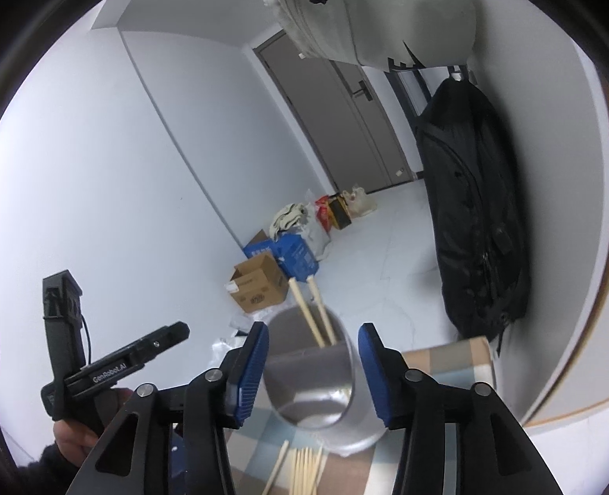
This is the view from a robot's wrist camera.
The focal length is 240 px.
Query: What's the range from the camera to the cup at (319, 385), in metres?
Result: 0.242 metres
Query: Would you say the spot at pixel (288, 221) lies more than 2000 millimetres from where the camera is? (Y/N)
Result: N
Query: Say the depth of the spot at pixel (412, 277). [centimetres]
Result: 106.8 centimetres
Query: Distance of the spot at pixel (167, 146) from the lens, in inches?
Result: 44.9 inches
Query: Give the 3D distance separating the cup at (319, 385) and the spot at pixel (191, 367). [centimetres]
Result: 101.8 centimetres
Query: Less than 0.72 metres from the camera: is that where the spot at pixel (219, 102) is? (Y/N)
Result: N
